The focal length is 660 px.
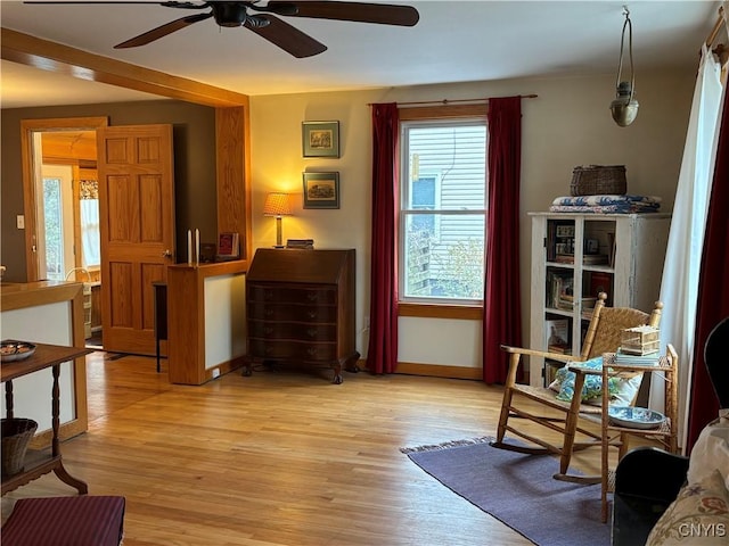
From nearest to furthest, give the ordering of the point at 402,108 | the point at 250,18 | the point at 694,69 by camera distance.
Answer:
the point at 250,18 → the point at 694,69 → the point at 402,108

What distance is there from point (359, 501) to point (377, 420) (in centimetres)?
118

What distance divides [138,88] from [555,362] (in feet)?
11.4

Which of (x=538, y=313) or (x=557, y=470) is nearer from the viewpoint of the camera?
(x=557, y=470)

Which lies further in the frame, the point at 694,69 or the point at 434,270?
the point at 434,270

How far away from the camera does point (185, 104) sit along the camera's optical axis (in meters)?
5.94

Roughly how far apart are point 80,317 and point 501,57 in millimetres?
3046

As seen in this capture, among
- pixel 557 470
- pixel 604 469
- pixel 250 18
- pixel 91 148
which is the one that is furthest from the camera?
pixel 91 148

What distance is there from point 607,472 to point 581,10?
7.08 ft

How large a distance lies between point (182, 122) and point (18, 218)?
210cm

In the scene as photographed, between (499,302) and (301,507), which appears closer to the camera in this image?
(301,507)

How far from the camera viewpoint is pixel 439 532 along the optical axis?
2783 mm

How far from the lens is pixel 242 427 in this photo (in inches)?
162

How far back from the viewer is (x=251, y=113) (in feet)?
18.7

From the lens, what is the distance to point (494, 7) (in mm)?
3094

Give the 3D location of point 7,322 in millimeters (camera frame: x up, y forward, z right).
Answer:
(-260, 3467, -1876)

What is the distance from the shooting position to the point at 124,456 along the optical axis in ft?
11.9

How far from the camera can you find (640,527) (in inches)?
75.5

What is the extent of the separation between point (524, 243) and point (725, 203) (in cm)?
255

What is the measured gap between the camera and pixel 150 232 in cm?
606

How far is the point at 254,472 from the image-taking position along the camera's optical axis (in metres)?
3.41

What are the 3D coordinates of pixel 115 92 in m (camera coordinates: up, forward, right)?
(1.53, 5.61, -2.11)

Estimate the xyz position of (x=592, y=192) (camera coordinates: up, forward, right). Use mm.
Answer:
(528, 4336, 1500)
